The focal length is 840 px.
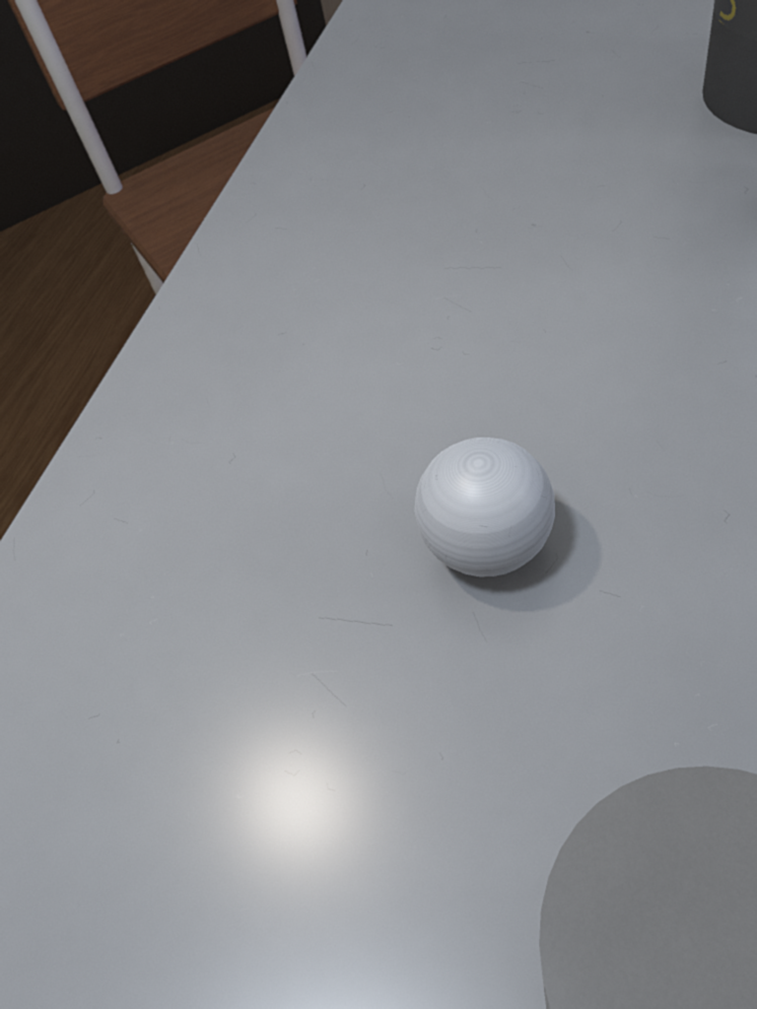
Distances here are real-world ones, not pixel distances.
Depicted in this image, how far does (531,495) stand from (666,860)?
0.396ft

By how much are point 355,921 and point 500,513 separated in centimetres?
11.4

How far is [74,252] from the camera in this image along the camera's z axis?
2.15 m

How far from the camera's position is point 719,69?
1.254 ft

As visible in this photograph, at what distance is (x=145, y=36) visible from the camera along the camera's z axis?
1.28 meters

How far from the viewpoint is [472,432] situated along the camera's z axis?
305mm

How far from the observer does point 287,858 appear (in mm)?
226

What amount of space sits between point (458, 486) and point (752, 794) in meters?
0.12

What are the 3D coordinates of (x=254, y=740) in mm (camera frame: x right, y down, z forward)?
(-37, 70, 248)

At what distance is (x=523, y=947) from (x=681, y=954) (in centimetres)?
8.6

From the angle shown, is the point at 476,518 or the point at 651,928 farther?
the point at 476,518

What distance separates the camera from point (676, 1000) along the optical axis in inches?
4.89

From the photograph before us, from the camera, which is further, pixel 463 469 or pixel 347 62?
pixel 347 62

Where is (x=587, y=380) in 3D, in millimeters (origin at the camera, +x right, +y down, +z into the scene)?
(78, -46, 310)

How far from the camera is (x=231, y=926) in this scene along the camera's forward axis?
0.22m

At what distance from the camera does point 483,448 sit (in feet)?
0.80

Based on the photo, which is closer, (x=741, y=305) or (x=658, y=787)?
(x=658, y=787)
